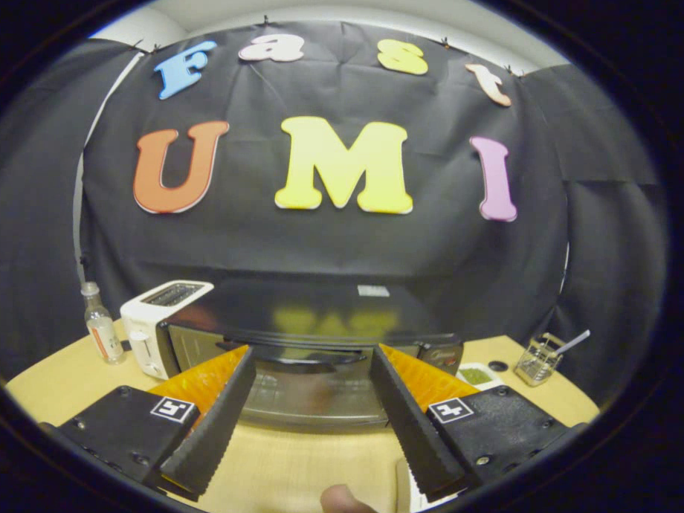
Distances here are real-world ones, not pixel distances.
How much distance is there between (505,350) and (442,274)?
12.00 inches

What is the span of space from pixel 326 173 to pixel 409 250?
30.0 centimetres

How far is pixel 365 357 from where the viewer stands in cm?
20.2

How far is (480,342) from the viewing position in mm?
517

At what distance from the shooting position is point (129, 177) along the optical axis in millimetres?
462

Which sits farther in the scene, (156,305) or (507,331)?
(507,331)

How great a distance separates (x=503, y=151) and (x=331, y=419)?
892 mm

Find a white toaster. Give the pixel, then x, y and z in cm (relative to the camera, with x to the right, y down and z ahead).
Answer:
(149, 323), at (-27.8, 11.4, 25.2)

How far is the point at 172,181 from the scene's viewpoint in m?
0.50

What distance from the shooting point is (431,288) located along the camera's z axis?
60.6 cm

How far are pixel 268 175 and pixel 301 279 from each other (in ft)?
1.01

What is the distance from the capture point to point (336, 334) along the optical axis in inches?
8.89

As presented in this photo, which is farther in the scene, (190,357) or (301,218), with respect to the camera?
(301,218)

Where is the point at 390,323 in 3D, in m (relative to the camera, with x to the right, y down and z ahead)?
(0.056, 0.085, 0.257)

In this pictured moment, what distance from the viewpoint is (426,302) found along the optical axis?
0.61m

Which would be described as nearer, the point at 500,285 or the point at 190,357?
the point at 190,357

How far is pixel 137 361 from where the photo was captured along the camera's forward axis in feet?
0.85

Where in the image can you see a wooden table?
(295, 469)

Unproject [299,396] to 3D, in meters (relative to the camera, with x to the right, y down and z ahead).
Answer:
(-0.040, 0.172, 0.211)

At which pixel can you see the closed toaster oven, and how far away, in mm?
(310,335), 218 mm
